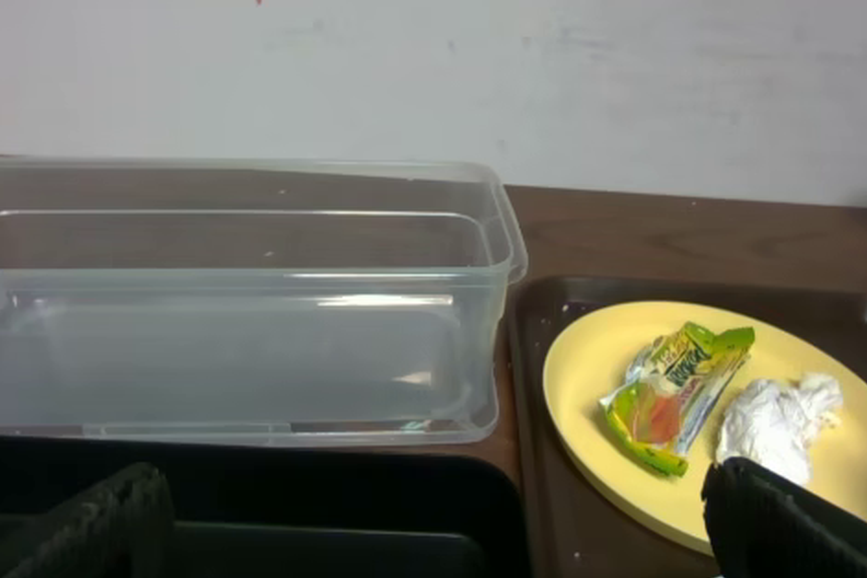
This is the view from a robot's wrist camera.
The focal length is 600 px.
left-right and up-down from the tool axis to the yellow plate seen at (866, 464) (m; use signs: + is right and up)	0.22, -0.14
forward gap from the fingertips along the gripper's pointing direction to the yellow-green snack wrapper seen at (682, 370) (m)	0.22
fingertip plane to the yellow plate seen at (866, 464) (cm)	16
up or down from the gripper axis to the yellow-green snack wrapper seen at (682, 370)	down
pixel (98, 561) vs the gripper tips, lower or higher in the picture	lower
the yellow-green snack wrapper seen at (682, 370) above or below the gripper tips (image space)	above
